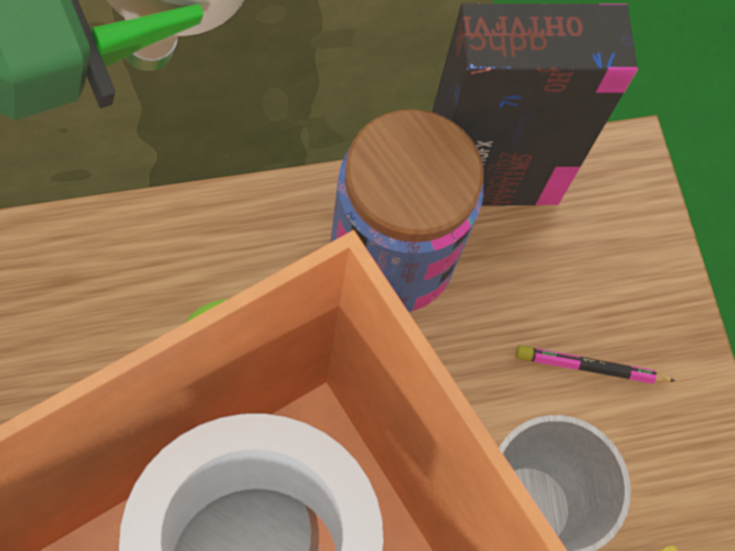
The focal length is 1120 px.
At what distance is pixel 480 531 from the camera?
51.4 cm

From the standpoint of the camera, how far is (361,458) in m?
0.656

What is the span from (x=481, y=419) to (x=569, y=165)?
0.528 feet

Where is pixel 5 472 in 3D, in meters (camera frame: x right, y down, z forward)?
(-0.151, 0.082, 0.466)

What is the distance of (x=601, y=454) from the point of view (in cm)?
60.1

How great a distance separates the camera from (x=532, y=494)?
2.151 ft

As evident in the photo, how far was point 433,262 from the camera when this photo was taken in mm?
611

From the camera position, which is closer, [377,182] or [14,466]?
[14,466]

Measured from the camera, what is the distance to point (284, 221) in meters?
0.708

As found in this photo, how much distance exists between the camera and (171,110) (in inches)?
47.54

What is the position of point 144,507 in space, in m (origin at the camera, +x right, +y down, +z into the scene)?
(-0.094, 0.097, 0.471)

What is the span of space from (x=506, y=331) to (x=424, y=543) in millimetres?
140

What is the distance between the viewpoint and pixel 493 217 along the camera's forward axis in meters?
0.721

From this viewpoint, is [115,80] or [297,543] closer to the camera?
[297,543]

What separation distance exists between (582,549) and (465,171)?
20.4 cm

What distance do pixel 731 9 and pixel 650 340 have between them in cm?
119.6

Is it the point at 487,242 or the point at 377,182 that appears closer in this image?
the point at 377,182
